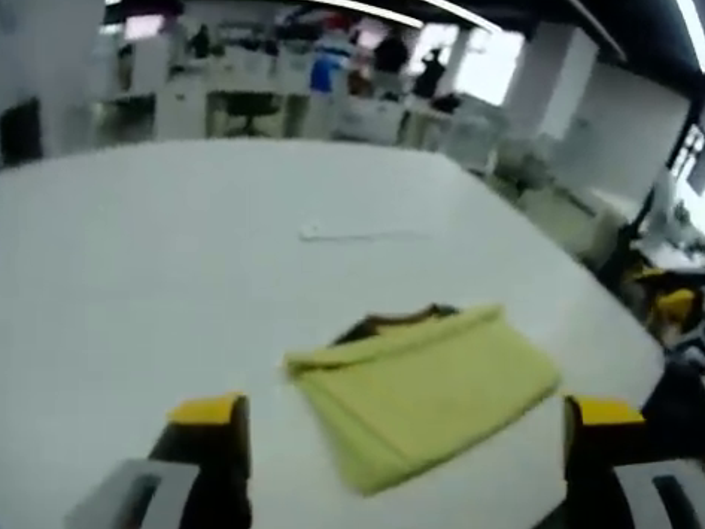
the garment near 424,388 distance from lens:
373 mm
the point at 143,194 distance from lens:
614 mm
the point at 428,491 distance from lens:
266 mm
the point at 635,133 distance from lens:
2906 mm
the point at 143,224 distance from lens:
531 mm
the point at 345,453 distance from lens:
290 mm
the point at 528,237 or the point at 567,336 farther away:
The point at 528,237
spatial distance the garment near 424,388 to the point at 143,194:
707 mm
